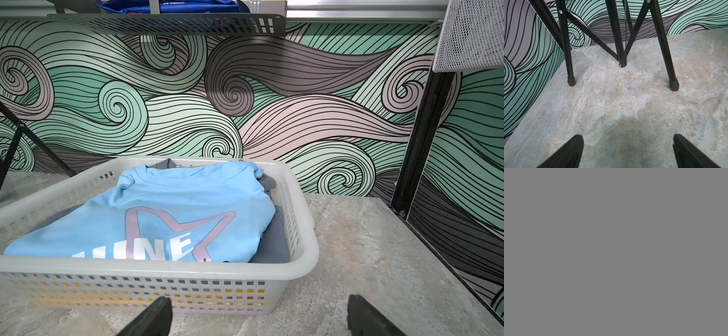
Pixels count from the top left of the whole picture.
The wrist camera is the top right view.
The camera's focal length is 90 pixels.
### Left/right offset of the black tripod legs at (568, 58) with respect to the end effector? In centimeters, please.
left 13.7

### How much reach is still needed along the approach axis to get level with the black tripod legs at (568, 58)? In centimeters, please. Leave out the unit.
15.6

